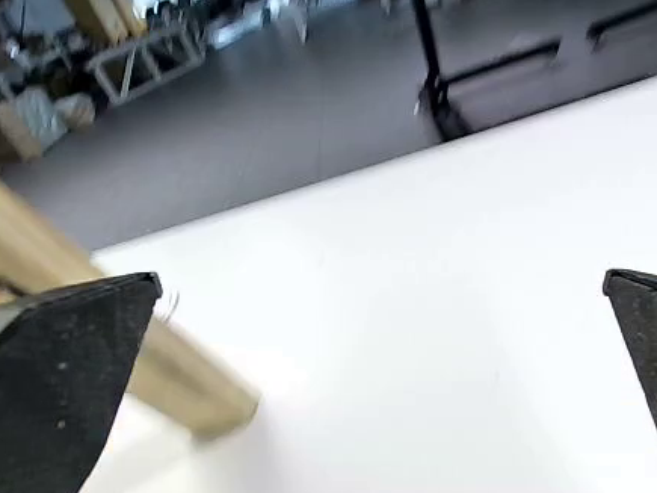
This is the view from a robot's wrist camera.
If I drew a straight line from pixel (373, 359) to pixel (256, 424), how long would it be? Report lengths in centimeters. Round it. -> 7
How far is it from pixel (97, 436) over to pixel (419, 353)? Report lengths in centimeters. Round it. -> 18
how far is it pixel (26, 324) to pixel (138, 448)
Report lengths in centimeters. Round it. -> 22
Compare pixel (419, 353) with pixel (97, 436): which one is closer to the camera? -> pixel (97, 436)
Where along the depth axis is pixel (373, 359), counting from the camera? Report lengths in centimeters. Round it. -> 25
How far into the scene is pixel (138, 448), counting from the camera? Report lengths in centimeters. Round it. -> 25
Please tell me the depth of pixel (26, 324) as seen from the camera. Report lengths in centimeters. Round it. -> 7
